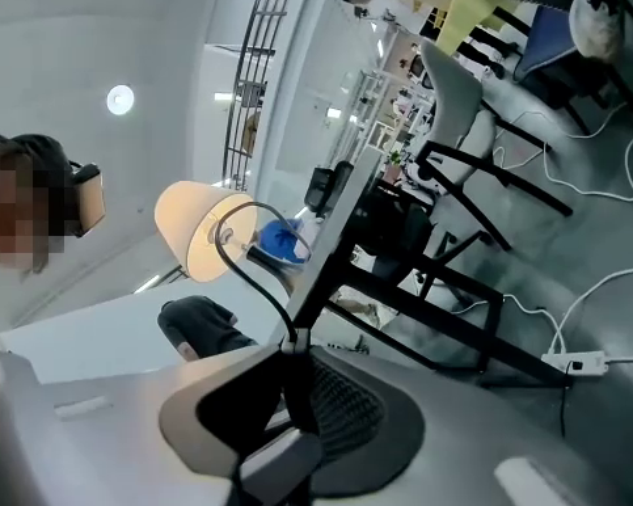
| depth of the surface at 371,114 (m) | 2.53 |
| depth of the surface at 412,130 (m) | 3.53 |
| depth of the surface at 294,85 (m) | 2.47 |
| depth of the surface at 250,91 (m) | 2.91 |
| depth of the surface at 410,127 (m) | 3.52 |
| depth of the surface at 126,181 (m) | 3.23 |
